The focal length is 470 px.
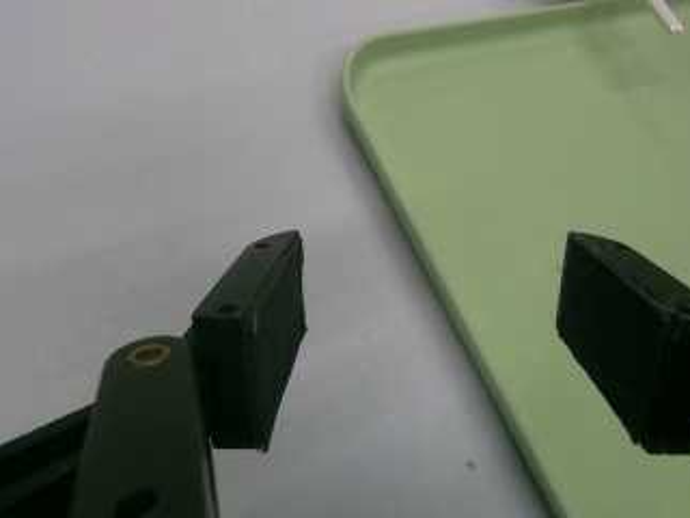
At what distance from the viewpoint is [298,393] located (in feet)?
0.526

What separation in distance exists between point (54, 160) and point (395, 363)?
0.460ft

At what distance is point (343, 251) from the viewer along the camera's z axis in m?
0.183

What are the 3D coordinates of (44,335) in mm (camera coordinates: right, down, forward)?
(-92, 24, 151)

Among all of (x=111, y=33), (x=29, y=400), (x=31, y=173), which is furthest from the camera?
(x=111, y=33)

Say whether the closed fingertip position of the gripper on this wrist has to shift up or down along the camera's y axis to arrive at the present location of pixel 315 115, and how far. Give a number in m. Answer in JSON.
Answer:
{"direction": "up", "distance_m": 0.063}

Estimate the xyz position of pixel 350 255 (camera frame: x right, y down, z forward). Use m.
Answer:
(0.003, -0.001, 0.183)

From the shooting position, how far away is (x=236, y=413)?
7.6 centimetres

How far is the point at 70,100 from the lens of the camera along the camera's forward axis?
182mm

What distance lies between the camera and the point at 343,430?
159 mm

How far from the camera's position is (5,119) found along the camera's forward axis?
17.4 centimetres

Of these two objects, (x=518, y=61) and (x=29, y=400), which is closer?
(x=29, y=400)

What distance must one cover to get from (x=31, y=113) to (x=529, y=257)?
0.198m

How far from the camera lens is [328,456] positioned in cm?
15.5

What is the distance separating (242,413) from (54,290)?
0.112 meters

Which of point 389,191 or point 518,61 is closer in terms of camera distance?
point 389,191

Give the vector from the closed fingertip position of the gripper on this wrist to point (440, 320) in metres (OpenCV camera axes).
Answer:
(0.018, 0.022, 0.070)

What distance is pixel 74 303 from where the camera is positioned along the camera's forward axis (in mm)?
157

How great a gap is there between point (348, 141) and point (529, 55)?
4.71 inches

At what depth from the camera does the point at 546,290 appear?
0.622 ft

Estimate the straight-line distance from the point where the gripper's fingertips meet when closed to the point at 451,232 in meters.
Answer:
0.085

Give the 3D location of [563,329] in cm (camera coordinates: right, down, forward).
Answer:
(4.9, 1.6, 10.1)

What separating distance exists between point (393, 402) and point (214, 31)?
172mm

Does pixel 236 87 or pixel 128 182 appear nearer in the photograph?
pixel 128 182

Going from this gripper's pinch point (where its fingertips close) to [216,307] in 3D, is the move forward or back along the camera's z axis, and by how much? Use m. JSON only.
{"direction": "back", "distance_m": 0.034}

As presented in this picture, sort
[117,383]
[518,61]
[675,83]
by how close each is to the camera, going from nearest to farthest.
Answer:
[117,383]
[518,61]
[675,83]

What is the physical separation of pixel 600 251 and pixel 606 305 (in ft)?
0.036
